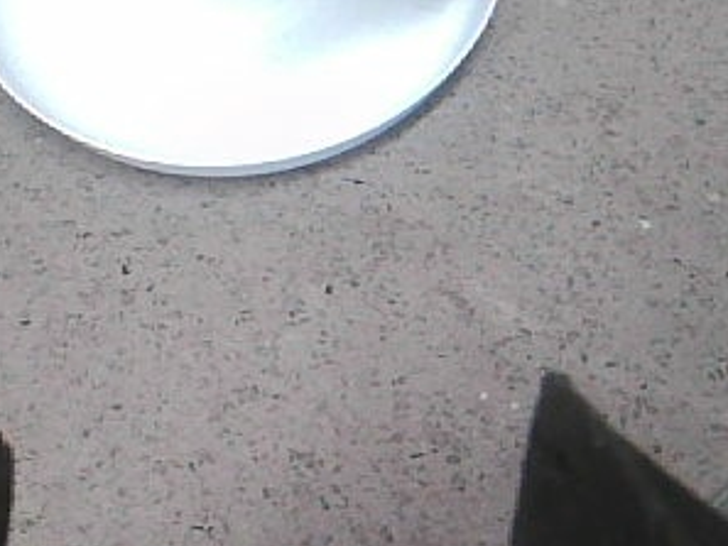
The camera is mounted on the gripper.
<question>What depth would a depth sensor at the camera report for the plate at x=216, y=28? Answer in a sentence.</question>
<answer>The depth is 396 millimetres.</answer>
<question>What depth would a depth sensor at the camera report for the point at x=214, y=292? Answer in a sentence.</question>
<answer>The depth is 353 millimetres.</answer>
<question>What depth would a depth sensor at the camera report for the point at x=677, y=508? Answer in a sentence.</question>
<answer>The depth is 97 millimetres.</answer>
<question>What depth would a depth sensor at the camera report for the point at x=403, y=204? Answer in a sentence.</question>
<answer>The depth is 368 millimetres.</answer>
